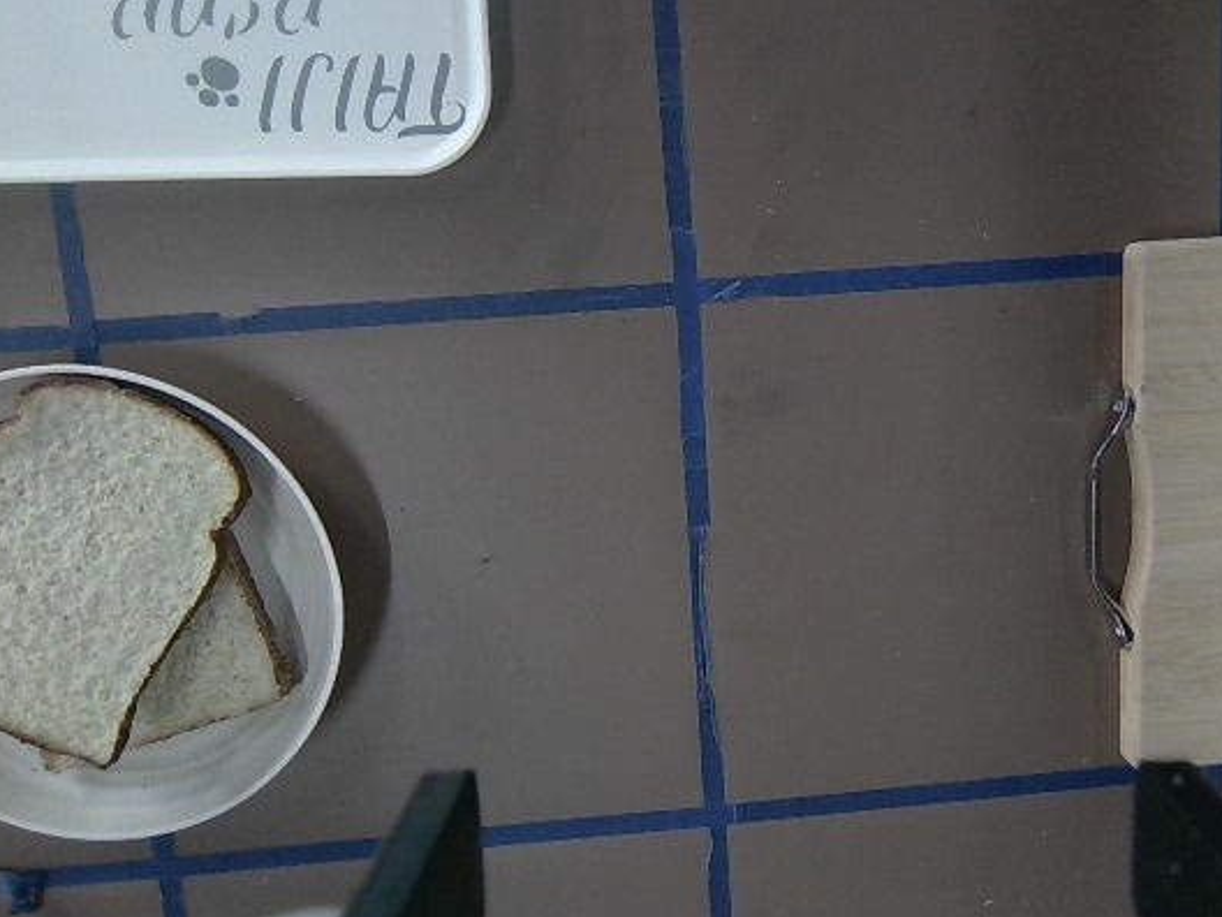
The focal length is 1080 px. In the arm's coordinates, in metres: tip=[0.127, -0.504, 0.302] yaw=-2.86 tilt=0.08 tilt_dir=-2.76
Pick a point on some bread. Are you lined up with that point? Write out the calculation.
Bread: pixel (105, 494)
Spot straight below the gripper: (696, 465)
Offset right in the image: about -0.230 m
Offset up in the image: about 0.002 m
Image right, in the arm's axes = (cos(yaw), sin(yaw)) = (cos(-2.86), sin(-2.86)) = (-0.961, -0.278)
Image up, in the arm's axes = (-sin(yaw), cos(yaw)) = (0.278, -0.961)
Move = offset right * image right + offset up * image up = -0.230 * (-0.961, -0.278) + 0.002 * (0.278, -0.961) = (0.222, 0.062) m
Goal = tip + move = (0.127, -0.504) + (0.222, 0.062) = (0.349, -0.442) m
Distance to move = sqrt(0.222^2 + 0.062^2) = 0.230 m
Lined up (within 0.02 m)? 0.230 >= 0.02, so no
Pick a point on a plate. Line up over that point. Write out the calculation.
Plate: pixel (177, 783)
Spot straight below the gripper: (696, 465)
Offset right in the image: about -0.224 m
Offset up in the image: about -0.128 m
Image right, in the arm's axes = (cos(yaw), sin(yaw)) = (cos(-2.86), sin(-2.86)) = (-0.961, -0.278)
Image up, in the arm's axes = (-sin(yaw), cos(yaw)) = (0.278, -0.961)
Move = offset right * image right + offset up * image up = -0.224 * (-0.961, -0.278) + (-0.128) * (0.278, -0.961) = (0.180, 0.185) m
Goal = tip + move = (0.127, -0.504) + (0.180, 0.185) = (0.307, -0.319) m
Distance to move = sqrt(0.180^2 + 0.185^2) = 0.258 m
Lined up to begin with (within 0.02 m)? 0.258 >= 0.02, so no
